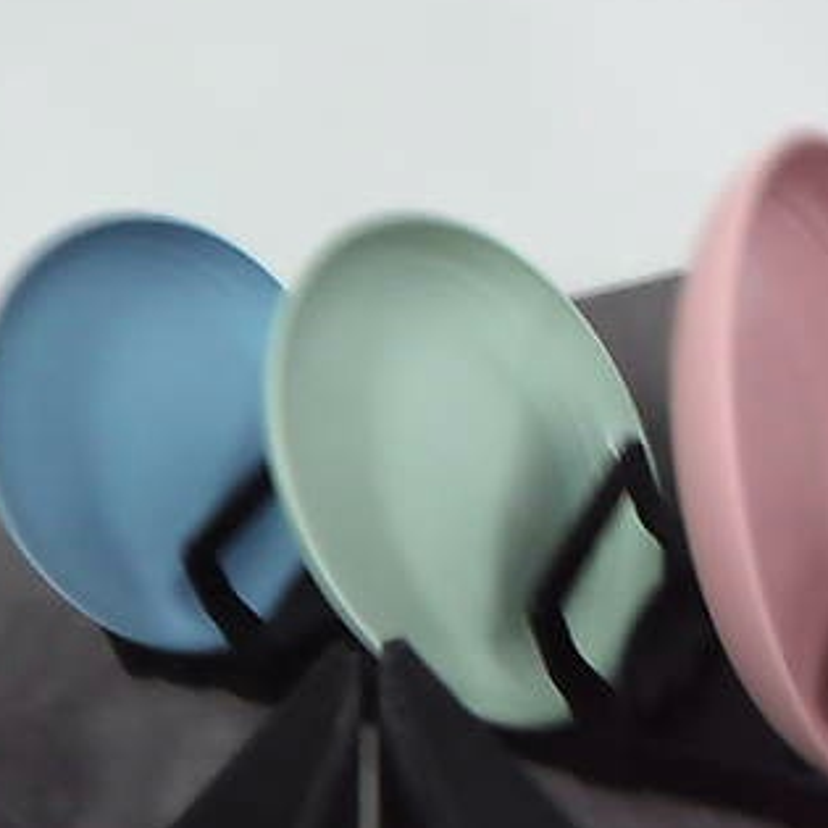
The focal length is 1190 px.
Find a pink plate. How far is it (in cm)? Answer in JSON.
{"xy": [810, 400], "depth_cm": 40.8}
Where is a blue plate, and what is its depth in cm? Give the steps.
Location: (122, 364)
Endpoints: (97, 621), (144, 216)
Apparent span = √((144 − 97)² + (621 − 216)²) = 408 px
Physical span ≈ 18.7 cm
Distance = focal length × physical span ÷ apparent span = 1190 × 18.7 ÷ 408 = 54.5 cm
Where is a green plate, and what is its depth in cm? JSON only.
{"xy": [450, 408], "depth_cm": 48.7}
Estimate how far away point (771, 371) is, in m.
0.381
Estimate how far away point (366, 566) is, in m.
0.418
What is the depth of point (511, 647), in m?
0.450
